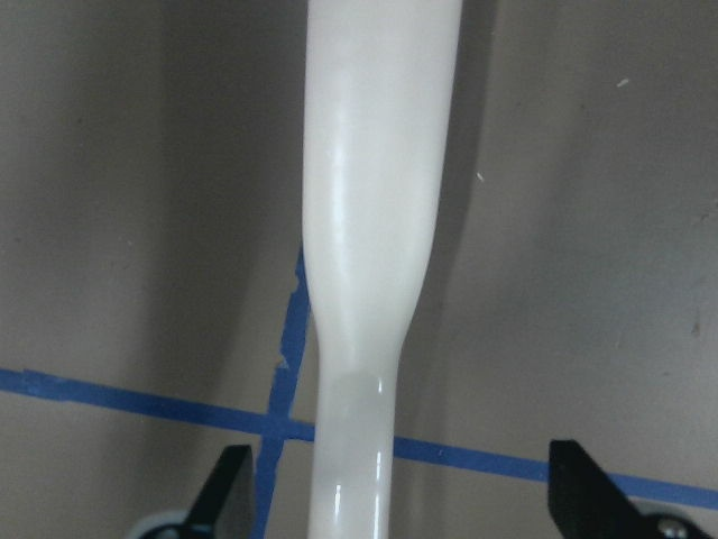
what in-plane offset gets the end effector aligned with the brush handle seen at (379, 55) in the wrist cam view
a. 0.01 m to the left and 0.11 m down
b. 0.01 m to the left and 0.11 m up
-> b
